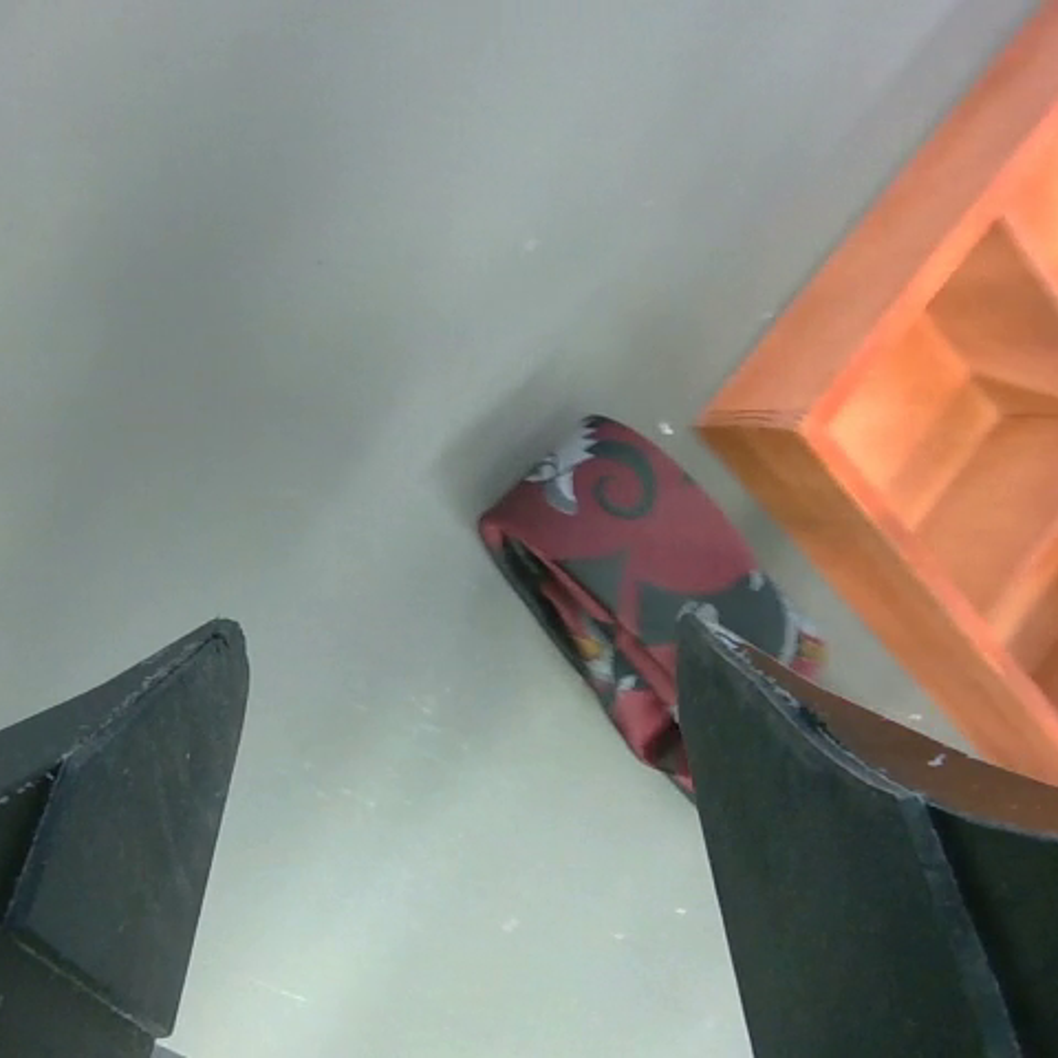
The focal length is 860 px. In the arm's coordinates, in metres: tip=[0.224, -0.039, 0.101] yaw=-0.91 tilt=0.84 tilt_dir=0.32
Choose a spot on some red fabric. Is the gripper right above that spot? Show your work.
Red fabric: pixel (609, 541)
Where the gripper would land: (343, 572)
Error right in the image ~ 0.053 m
Error up in the image ~ 0.012 m
Image right, in the arm's axes = (cos(yaw), sin(yaw)) = (cos(-0.91), sin(-0.91)) = (0.614, -0.790)
Image up, in the arm's axes = (-sin(yaw), cos(yaw)) = (0.790, 0.614)
Move = error right * image right + error up * image up = 0.053 * (0.614, -0.790) + 0.012 * (0.790, 0.614) = (0.042, -0.035) m
New position = tip + move = (0.224, -0.039) + (0.042, -0.035) = (0.266, -0.074) m
Length of the move = sqrt(0.042**2 + (-0.035)**2) = 0.055 m
Lined up (within 0.02 m)? 0.055 >= 0.02, so no
